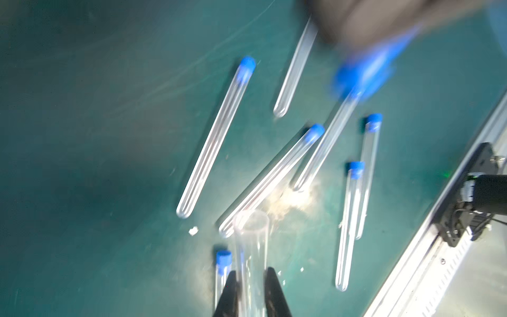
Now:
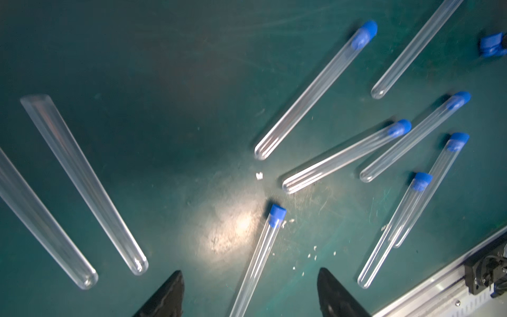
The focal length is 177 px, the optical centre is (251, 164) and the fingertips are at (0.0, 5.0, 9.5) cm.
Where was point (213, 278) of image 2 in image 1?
out of view
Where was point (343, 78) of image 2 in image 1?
[242, 110]
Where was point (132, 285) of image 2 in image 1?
out of view
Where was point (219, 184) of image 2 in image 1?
[154, 256]
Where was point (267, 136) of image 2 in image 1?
[186, 191]
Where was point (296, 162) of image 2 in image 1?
[227, 201]
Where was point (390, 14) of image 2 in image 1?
[266, 41]
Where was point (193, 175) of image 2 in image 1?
[121, 259]
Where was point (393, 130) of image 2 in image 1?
[309, 137]
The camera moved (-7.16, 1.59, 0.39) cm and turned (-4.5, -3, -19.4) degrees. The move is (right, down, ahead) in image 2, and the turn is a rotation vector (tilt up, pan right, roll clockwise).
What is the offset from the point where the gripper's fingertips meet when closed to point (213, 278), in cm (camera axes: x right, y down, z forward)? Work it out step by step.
In image 1: out of view, so can't triangulate
Depth by eye ~ 19.1 cm
Right of the camera ~ -4.1 cm
Down from the camera ~ 11.4 cm
From the fingertips = (right, down, depth) - fingertips = (-4.1, 11.4, 19.1) - (0.0, 5.0, 9.5) = (-4.1, 6.4, 9.6) cm
If I closed now, would that point be between the fingertips? no
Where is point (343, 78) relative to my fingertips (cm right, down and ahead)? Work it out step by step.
In image 1: (242, 110)
Lens distortion: small
Corrected for the turn = (242, 110) rotated by (4.5, 3, 19.4) degrees = (272, 96)
Disparity in x = 272 - 343 = -71 px
Pixels from centre = 272 - 251 = 21 px
Depth = (focal length * move right - pixels from centre * move ahead) / disparity = (177 * (-7.16) - 21 * 0.39) / (-71) = (-1267.32 - 8.19) / (-71) = -1275.51 / (-71) = 18.0 cm
Right of the camera ~ 9.4 cm
Down from the camera ~ -8.3 cm
From the fingertips = (right, down, depth) - fingertips = (9.4, -8.3, 18.0) - (0.0, 5.0, 9.5) = (9.4, -13.3, 8.5) cm
If I closed now, would that point be between the fingertips? no
